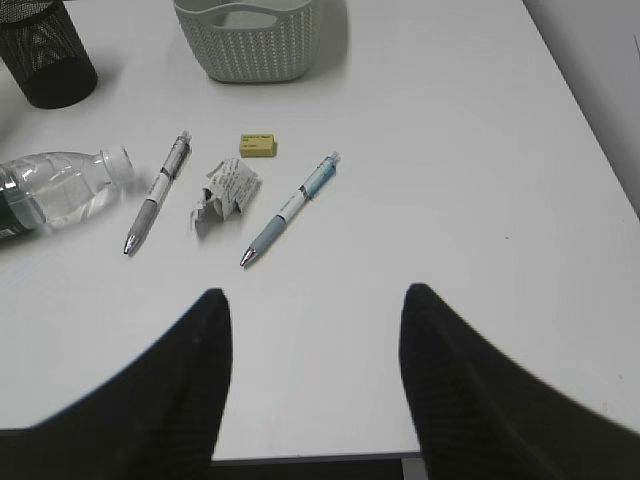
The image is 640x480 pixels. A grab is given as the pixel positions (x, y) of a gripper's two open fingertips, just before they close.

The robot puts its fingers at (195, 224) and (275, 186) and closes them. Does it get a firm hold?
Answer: No

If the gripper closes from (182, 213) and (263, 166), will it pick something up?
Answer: Yes

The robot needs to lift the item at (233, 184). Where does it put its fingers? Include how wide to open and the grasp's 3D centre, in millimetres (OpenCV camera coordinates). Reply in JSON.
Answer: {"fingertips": [[203, 179], [248, 205]], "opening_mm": 53, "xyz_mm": [-83, -26, 424]}

